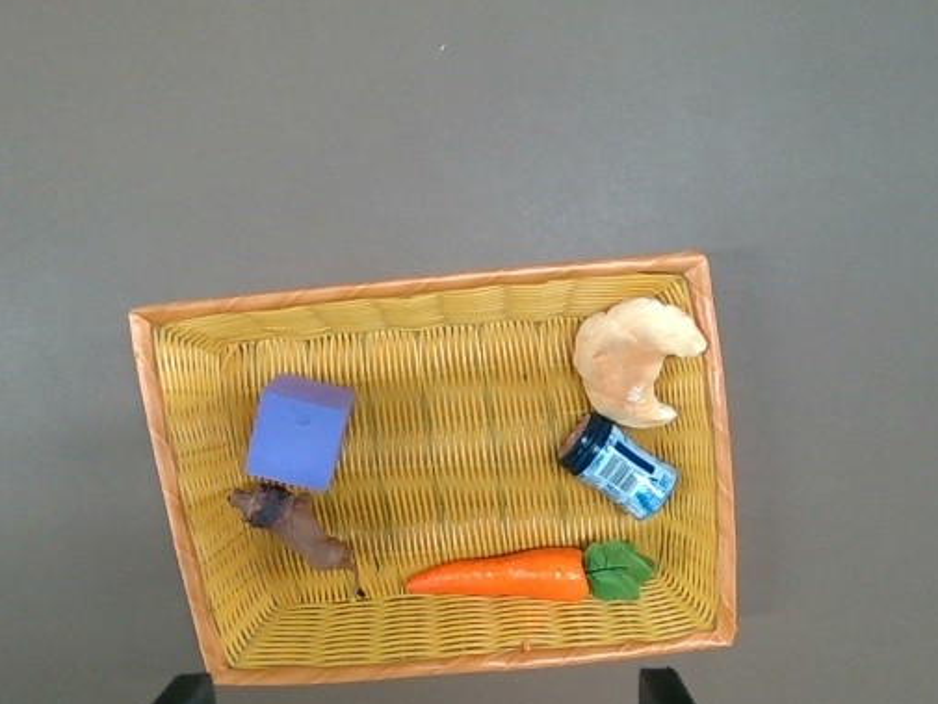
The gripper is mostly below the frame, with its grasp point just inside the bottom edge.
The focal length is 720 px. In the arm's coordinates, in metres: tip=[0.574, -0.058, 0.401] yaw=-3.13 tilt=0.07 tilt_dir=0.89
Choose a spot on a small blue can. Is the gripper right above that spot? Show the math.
Small blue can: pixel (599, 454)
Going straight down, the gripper lands at: (482, 408)
Offset right in the picture ~ 0.085 m
Offset up in the picture ~ -0.027 m
Picture right, in the arm's axes = (cos(yaw), sin(yaw)) = (cos(-3.13), sin(-3.13)) = (-1.000, -0.012)
Picture up, in the arm's axes = (-sin(yaw), cos(yaw)) = (0.012, -1.000)
Move = offset right * picture right + offset up * picture up = 0.085 * (-1.000, -0.012) + (-0.027) * (0.012, -1.000) = (-0.085, 0.026) m
Target = tip + move = (0.574, -0.058) + (-0.085, 0.026) = (0.489, -0.032) m
Length of the move = sqrt((-0.085)**2 + 0.026**2) = 0.089 m
Lined up (within 0.02 m)? 0.089 >= 0.02, so no
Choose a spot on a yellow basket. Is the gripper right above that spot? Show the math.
Yellow basket: pixel (455, 361)
Going straight down, the gripper lands at: (482, 408)
Offset right in the picture ~ -0.020 m
Offset up in the picture ~ 0.036 m
Picture right, in the arm's axes = (cos(yaw), sin(yaw)) = (cos(-3.13), sin(-3.13)) = (-1.000, -0.012)
Picture up, in the arm's axes = (-sin(yaw), cos(yaw)) = (0.012, -1.000)
Move = offset right * picture right + offset up * picture up = -0.020 * (-1.000, -0.012) + 0.036 * (0.012, -1.000) = (0.020, -0.036) m
Target = tip + move = (0.574, -0.058) + (0.020, -0.036) = (0.594, -0.094) m
Length of the move = sqrt(0.020**2 + (-0.036)**2) = 0.041 m
Lined up (within 0.02 m)? 0.041 >= 0.02, so no
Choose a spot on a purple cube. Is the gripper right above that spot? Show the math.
Purple cube: pixel (301, 417)
Going straight down, the gripper lands at: (482, 408)
Offset right in the picture ~ -0.122 m
Offset up in the picture ~ 0.004 m
Picture right, in the arm's axes = (cos(yaw), sin(yaw)) = (cos(-3.13), sin(-3.13)) = (-1.000, -0.012)
Picture up, in the arm's axes = (-sin(yaw), cos(yaw)) = (0.012, -1.000)
Move = offset right * picture right + offset up * picture up = -0.122 * (-1.000, -0.012) + 0.004 * (0.012, -1.000) = (0.122, -0.003) m
Target = tip + move = (0.574, -0.058) + (0.122, -0.003) = (0.696, -0.061) m
Length of the move = sqrt(0.122**2 + (-0.003)**2) = 0.122 m
Lined up (within 0.02 m)? 0.122 >= 0.02, so no
